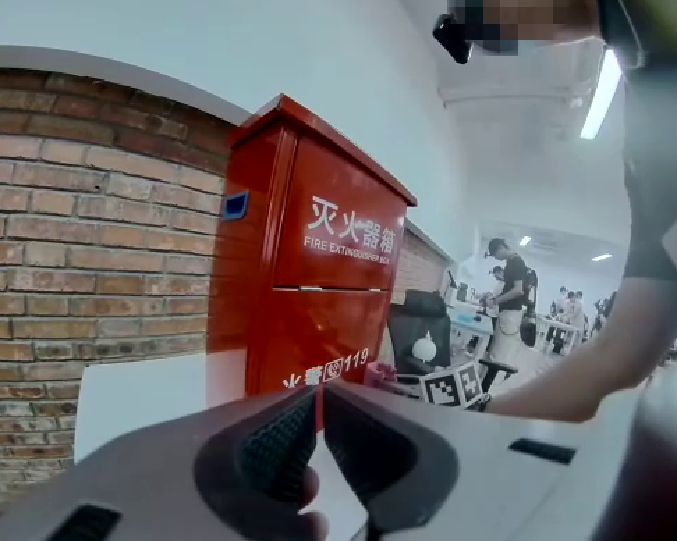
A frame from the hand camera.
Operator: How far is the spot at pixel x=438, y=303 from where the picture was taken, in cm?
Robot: It's about 138cm away.
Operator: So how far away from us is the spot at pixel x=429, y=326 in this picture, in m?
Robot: About 1.32m.
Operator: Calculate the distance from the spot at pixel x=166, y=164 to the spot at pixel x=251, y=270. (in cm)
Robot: I'd say 46cm.
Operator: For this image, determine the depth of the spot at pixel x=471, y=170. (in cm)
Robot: It's roughly 299cm from the lens.
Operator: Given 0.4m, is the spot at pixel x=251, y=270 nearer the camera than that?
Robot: yes
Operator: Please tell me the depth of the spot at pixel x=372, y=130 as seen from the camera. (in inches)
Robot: Around 33in.
